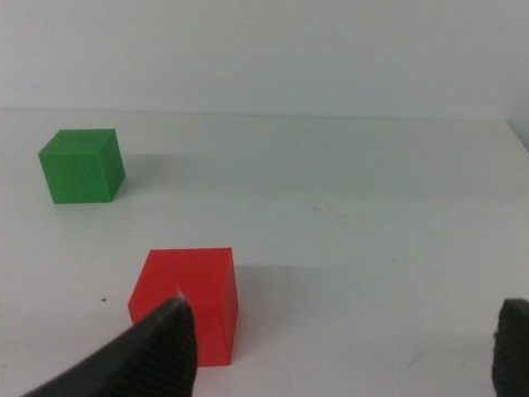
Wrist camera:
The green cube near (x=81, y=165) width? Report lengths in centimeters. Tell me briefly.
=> I'd put it at 7.0 centimeters.
